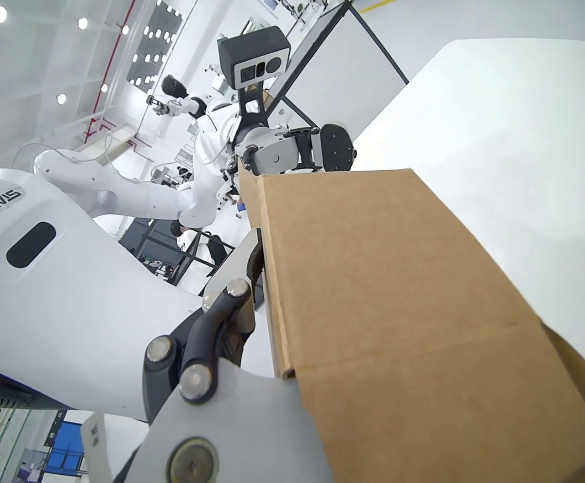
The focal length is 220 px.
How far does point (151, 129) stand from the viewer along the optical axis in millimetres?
5509

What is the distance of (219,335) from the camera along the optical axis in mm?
72

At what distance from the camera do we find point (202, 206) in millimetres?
534

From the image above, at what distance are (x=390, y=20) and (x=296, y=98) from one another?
9.973 feet

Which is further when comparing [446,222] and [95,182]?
[95,182]

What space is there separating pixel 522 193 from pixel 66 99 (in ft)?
22.26

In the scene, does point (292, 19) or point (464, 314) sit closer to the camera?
point (464, 314)

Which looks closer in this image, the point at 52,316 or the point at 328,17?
the point at 52,316

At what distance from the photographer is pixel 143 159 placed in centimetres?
572.4

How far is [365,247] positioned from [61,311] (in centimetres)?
33.3

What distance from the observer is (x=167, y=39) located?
5.00 meters

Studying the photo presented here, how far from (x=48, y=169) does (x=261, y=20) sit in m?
6.78

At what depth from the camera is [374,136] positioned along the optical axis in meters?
0.63

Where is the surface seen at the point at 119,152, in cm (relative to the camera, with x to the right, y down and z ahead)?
(-414.8, -206.4, 539.4)

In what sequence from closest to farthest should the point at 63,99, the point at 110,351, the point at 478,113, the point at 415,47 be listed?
the point at 110,351 → the point at 478,113 → the point at 415,47 → the point at 63,99

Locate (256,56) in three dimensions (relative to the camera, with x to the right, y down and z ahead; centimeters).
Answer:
(-2.7, -17.1, 20.5)

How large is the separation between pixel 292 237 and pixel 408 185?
0.221 feet

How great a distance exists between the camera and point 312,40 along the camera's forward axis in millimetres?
841

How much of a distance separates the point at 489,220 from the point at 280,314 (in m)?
0.39

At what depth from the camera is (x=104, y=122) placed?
5470 mm

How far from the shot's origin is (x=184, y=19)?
4.83 m

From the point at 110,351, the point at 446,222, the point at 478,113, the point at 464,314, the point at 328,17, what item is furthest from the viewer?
the point at 328,17

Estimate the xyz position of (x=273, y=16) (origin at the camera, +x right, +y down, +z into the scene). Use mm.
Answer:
(-243, -5135, 4886)
